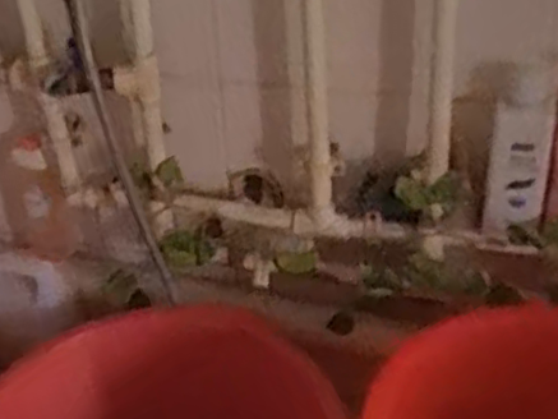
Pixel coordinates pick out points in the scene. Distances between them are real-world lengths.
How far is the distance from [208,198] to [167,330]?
0.484 ft

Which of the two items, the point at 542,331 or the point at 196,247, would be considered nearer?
the point at 542,331

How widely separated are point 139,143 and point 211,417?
29.1 centimetres

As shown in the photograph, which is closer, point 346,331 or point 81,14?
point 81,14

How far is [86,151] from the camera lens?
91.2 cm

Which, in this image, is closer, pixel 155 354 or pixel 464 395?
pixel 464 395

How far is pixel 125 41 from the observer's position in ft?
2.69

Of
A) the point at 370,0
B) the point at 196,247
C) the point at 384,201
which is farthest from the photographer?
the point at 196,247

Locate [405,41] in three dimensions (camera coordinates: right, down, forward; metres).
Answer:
(0.115, -0.153, 0.762)

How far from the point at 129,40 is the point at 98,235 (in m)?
0.27

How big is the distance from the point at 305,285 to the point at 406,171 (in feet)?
0.59

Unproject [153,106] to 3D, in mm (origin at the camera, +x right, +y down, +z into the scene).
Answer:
(-127, -104, 841)

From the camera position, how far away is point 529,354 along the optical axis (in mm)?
777

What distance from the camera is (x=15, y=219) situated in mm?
1025

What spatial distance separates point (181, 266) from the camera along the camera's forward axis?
93.1 centimetres

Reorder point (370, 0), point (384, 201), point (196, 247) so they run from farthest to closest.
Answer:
point (196, 247), point (384, 201), point (370, 0)

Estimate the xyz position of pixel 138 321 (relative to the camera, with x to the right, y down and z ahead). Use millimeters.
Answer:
(-153, 121, 915)

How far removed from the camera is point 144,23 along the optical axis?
793 millimetres

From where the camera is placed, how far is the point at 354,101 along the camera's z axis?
812mm

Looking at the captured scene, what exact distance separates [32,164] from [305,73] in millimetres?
352

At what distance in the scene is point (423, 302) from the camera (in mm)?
937

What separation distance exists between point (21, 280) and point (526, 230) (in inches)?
21.70

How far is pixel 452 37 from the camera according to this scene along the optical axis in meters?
0.74
